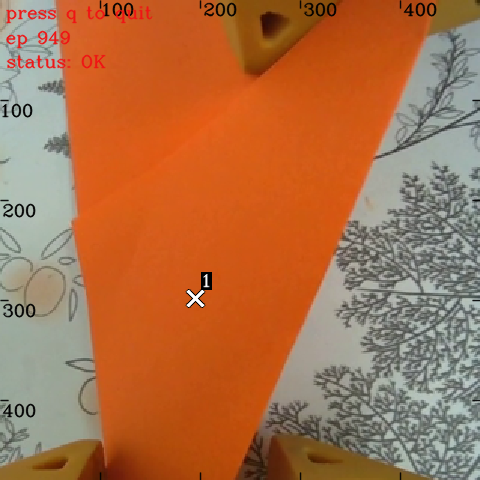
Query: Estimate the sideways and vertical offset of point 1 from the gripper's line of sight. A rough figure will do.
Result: Right 0 inches, then up 1 inch.
